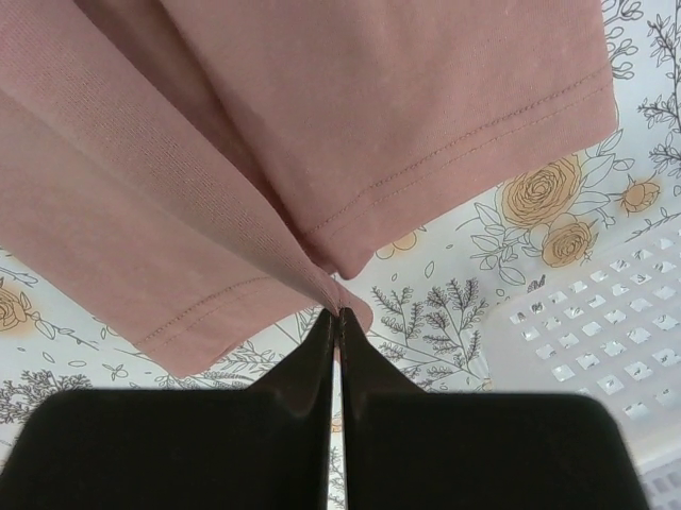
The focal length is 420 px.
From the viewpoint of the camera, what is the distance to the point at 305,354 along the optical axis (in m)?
0.10

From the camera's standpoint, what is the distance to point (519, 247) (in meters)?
0.20

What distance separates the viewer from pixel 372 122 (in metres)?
0.15

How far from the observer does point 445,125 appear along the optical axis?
0.508 ft

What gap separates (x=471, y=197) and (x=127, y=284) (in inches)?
5.75

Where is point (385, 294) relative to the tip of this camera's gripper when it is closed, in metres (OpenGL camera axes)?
(0.024, 0.002, -0.058)

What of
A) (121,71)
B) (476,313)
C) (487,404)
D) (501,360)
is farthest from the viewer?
(476,313)

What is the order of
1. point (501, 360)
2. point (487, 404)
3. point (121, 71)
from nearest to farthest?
point (487, 404) → point (121, 71) → point (501, 360)

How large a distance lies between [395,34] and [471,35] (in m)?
0.03

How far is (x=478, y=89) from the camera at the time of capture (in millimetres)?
150

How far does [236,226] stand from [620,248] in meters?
0.19

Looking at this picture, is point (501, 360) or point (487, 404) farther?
point (501, 360)

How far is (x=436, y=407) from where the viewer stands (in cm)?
3.3

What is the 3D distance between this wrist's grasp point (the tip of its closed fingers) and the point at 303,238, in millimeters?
35

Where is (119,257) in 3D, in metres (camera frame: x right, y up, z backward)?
(-0.086, 0.001, -0.162)

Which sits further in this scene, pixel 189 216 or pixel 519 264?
pixel 519 264

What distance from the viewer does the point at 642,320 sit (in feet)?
0.53

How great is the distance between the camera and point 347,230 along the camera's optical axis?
0.17m

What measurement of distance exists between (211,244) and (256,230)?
0.05m

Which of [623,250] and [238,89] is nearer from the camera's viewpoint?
[238,89]

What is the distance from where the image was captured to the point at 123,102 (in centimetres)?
11.3

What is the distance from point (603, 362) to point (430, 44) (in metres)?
0.13

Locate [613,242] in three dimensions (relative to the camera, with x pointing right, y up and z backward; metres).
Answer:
(0.142, 0.009, -0.216)

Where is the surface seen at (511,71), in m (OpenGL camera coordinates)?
(0.061, 0.067, -0.148)

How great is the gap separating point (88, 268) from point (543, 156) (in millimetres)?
184

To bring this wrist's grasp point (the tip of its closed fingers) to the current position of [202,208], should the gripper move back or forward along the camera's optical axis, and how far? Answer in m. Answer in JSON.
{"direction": "back", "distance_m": 0.026}

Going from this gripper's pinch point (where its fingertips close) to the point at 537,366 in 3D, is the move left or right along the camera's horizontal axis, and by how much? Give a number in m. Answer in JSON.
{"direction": "right", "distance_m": 0.084}
